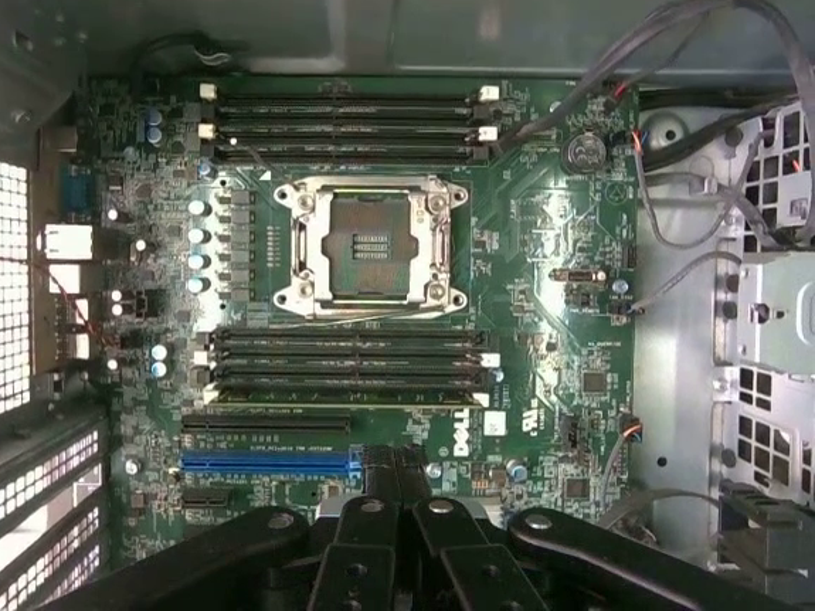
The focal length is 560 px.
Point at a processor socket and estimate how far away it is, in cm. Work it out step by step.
Location: (369, 234)
Edges: (292, 247), (450, 247)
Span in the image = 450 - 292 = 158 px
Real span ~ 8.3 cm
Depth = focal length * real span / span in the image = 560 * 8.3 / 158 = 29.4 cm
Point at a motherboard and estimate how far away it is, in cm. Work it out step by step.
Location: (340, 278)
Edges: (102, 322), (628, 307)
Span in the image = sqrt((628 - 102)**2 + (322 - 307)**2) = 526 px
Real span ~ 28.0 cm
Depth = focal length * real span / span in the image = 560 * 28.0 / 526 = 29.8 cm
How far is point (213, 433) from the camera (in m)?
0.30
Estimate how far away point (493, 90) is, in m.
0.28
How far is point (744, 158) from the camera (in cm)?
31.1
